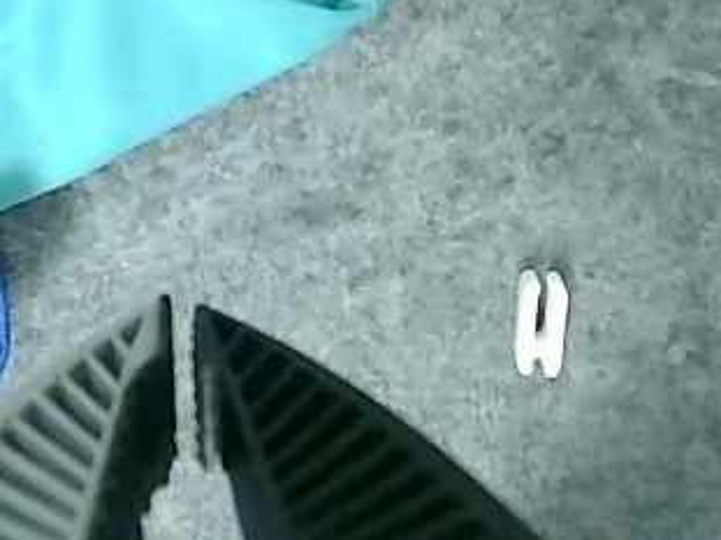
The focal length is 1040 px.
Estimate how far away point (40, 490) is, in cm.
9.6
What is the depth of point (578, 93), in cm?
22.0
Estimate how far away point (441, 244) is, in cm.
22.9
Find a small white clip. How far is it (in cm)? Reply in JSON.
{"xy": [541, 293], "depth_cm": 23.0}
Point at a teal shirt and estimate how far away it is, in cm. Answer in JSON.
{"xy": [77, 1], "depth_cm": 20.3}
